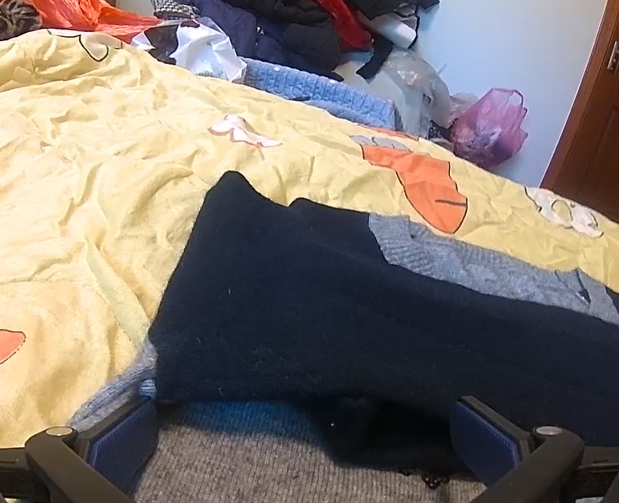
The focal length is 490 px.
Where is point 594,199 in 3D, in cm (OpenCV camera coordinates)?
(141.1, -27.9, 211.4)

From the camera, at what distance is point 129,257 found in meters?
0.22

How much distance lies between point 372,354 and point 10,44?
44.8 cm

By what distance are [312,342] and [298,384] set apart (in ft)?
0.06

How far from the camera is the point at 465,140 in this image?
1.84 metres

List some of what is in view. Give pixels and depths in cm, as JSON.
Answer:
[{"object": "yellow carrot-print quilt", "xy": [19, 217], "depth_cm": 22.7}, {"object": "pink bag", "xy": [494, 125], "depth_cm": 181.5}]

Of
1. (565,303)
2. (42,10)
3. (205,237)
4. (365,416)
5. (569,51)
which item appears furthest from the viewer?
(569,51)

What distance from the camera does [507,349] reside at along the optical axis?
0.692 ft

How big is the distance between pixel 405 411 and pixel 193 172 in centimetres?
22.0

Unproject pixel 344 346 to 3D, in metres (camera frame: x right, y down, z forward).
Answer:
(0.013, 0.033, 0.170)

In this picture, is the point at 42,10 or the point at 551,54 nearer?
the point at 42,10

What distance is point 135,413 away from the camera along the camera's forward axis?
0.391 feet

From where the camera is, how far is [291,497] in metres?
0.14

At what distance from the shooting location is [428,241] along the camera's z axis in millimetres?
322

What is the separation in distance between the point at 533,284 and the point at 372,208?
0.13m

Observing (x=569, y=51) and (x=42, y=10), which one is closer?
(x=42, y=10)

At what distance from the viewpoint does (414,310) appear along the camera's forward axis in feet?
0.69

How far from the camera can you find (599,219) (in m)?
0.51
